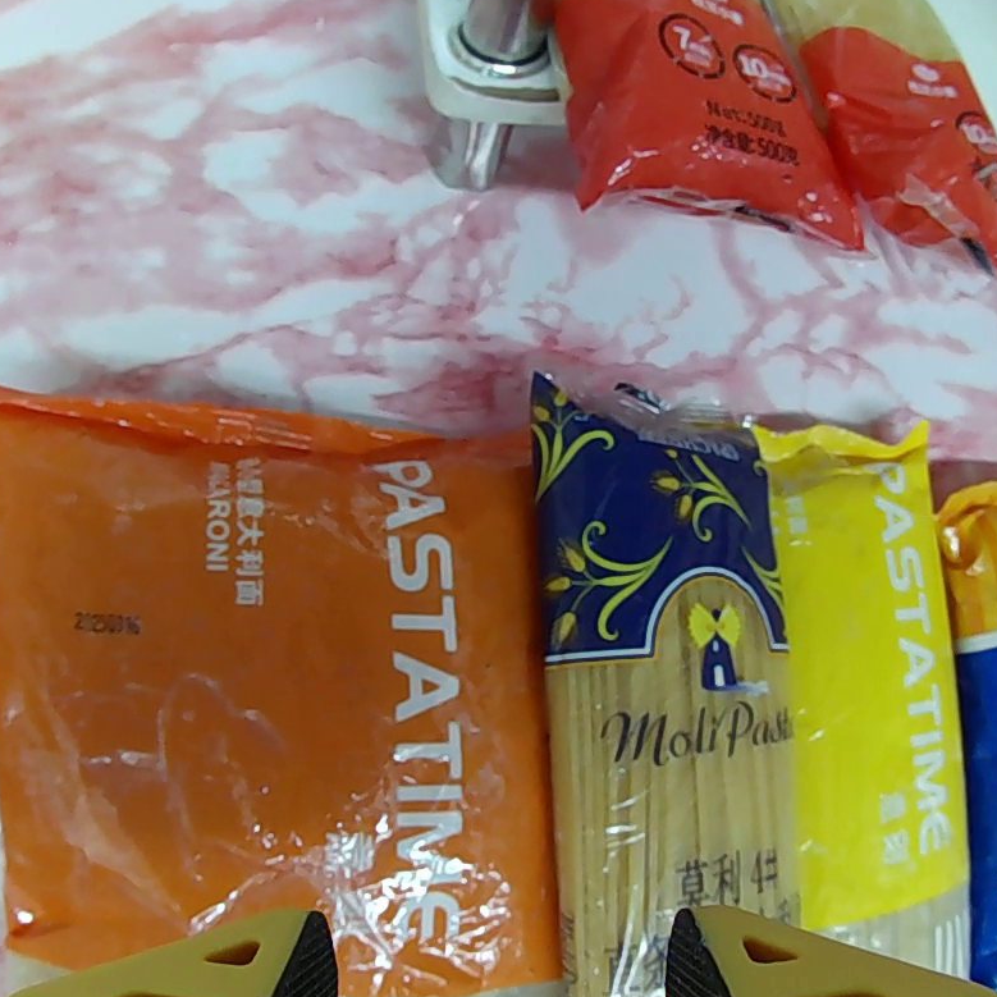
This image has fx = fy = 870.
- Which direction, right or left, would a camera pan that heads away from the dark blue pack located at (661, 629)? Format: JSON
- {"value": "left"}
- Which way must the camera pan, left or right, for the dark blue pack located at (661, 629) to leave the frame without ever passing the middle? Format: JSON
- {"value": "left"}
